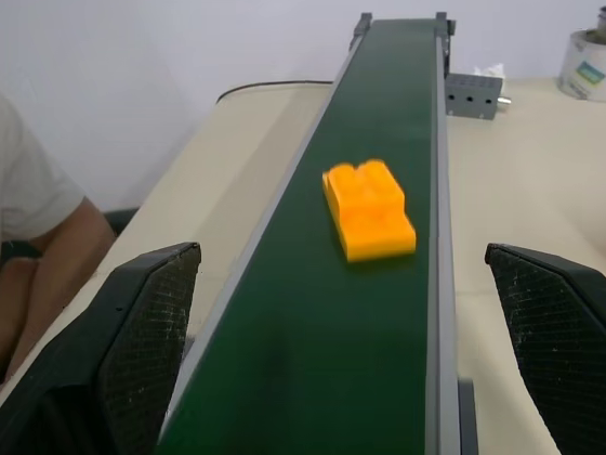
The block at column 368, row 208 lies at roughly 7 in from the camera.
